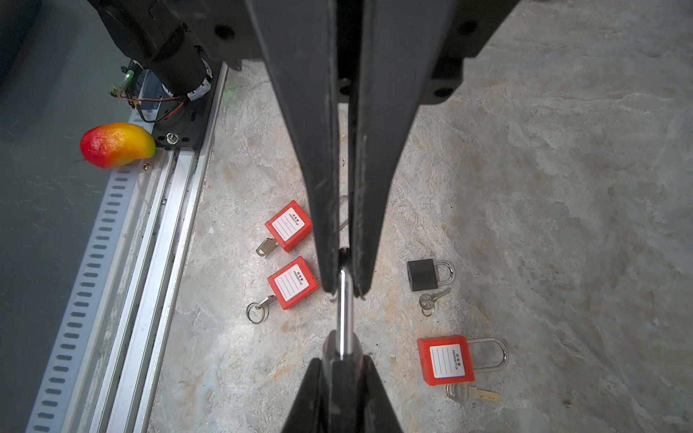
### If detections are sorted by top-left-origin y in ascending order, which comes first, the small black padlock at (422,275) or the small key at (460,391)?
the small black padlock

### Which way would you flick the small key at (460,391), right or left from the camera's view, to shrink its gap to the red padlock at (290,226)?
left

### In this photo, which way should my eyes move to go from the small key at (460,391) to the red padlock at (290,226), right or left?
left

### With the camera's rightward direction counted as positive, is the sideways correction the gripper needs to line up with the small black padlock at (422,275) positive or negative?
positive

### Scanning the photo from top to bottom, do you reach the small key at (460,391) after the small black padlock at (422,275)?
yes

